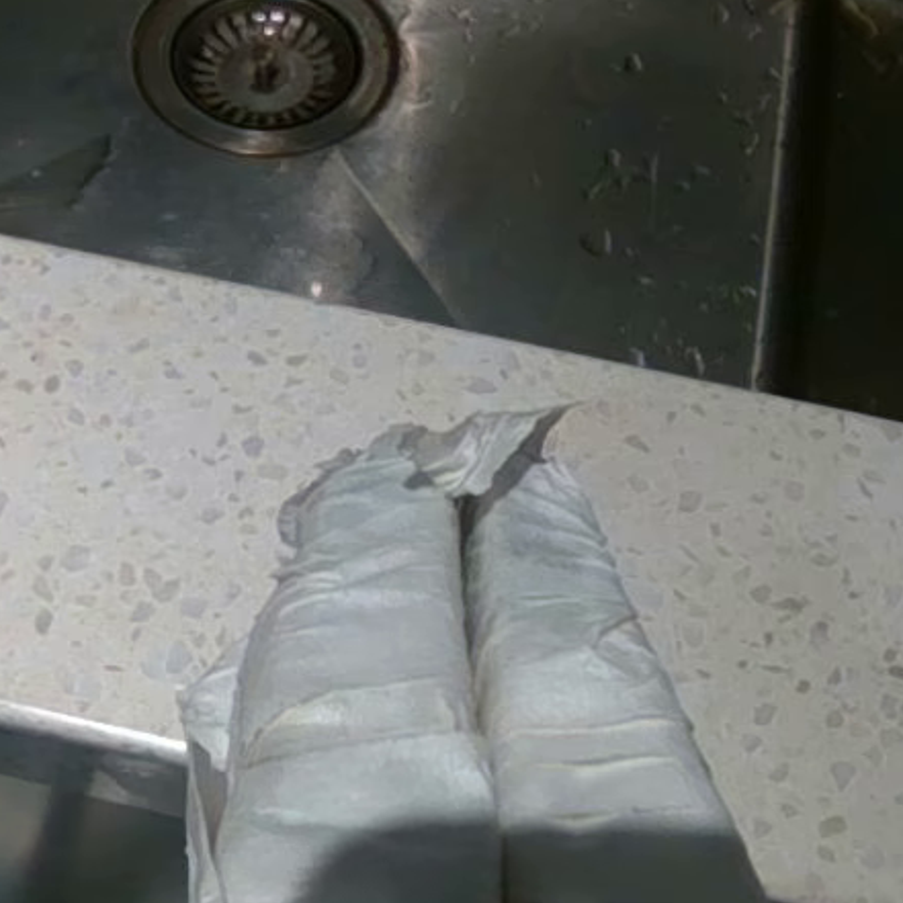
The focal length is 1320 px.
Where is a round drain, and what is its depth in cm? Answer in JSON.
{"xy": [263, 50], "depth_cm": 58.4}
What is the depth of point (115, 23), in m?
0.589
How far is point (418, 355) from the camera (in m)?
0.263
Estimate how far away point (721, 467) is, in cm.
25.3
